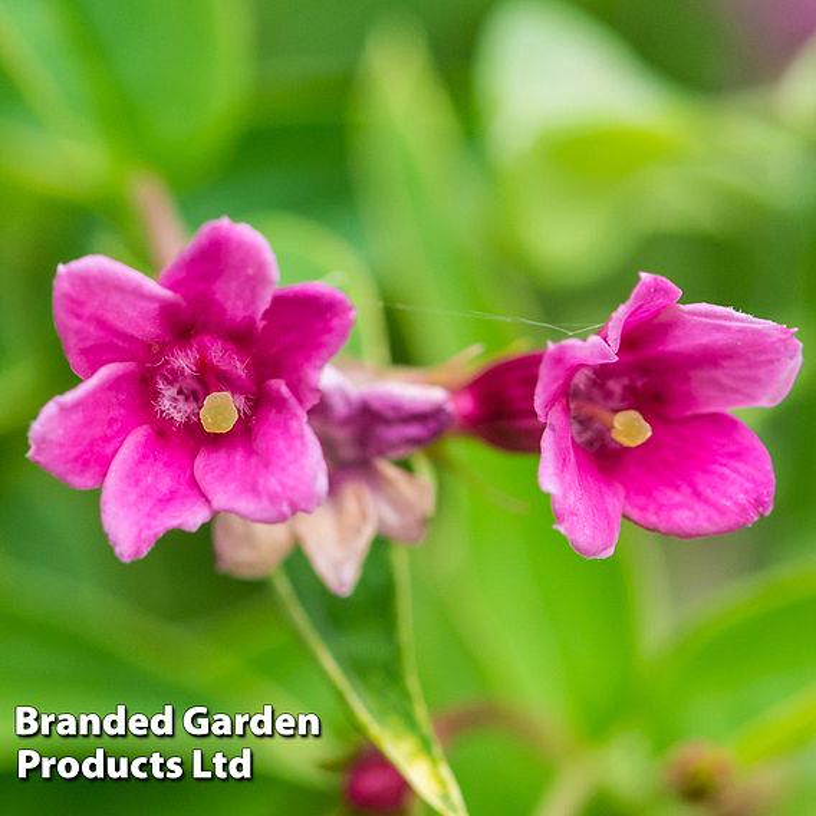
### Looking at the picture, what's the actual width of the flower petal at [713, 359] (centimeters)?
It's about 1.0 cm across.

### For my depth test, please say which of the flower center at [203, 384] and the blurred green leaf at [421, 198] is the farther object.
I'd go with the blurred green leaf.

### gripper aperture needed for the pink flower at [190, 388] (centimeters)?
I'd put it at 2.9 cm.

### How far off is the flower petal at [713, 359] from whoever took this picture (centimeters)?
The camera is 19.3 cm from the flower petal at [713, 359].

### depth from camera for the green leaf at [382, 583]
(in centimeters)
It's roughly 20.9 cm from the lens.

